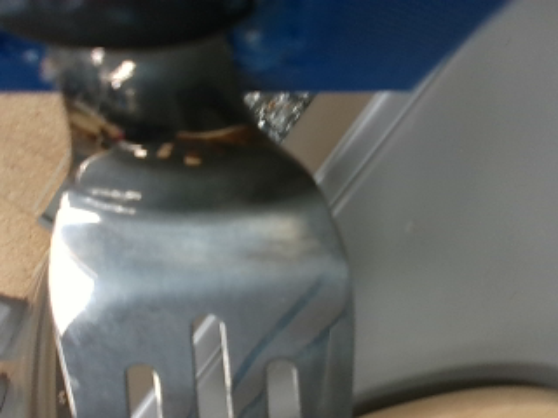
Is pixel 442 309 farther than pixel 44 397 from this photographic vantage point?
No

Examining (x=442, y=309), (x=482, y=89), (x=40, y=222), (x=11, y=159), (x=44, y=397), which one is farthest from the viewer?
(x=11, y=159)

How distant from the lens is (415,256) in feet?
0.506

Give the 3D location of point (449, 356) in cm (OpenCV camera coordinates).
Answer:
(5.1, 4.7, 16.8)

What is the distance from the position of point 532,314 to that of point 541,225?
3.0 centimetres

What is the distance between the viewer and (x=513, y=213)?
0.153m

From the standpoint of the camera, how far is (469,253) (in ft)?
0.512

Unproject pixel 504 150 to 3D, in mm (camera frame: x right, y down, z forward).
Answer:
(59, -15, 146)

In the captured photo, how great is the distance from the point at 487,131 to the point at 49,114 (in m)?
0.304

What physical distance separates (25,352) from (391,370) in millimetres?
172

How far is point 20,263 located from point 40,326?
0.172m

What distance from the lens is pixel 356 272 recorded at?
0.503 feet

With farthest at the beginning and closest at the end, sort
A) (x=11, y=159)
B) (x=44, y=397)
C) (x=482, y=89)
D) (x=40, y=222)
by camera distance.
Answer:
1. (x=11, y=159)
2. (x=40, y=222)
3. (x=44, y=397)
4. (x=482, y=89)

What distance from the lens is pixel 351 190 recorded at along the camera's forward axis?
0.473 ft

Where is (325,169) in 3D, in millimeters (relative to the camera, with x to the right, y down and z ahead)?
(10, -10, 143)

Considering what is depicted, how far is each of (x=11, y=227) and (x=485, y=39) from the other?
13.97 inches

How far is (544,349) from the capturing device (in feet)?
0.569

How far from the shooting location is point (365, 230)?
14.9 centimetres

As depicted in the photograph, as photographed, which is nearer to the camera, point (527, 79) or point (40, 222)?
point (527, 79)

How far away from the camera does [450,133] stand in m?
0.142

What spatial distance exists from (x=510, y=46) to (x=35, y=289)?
25.9 centimetres

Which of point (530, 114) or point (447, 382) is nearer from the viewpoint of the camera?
point (530, 114)

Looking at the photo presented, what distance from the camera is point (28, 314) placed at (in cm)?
27.1
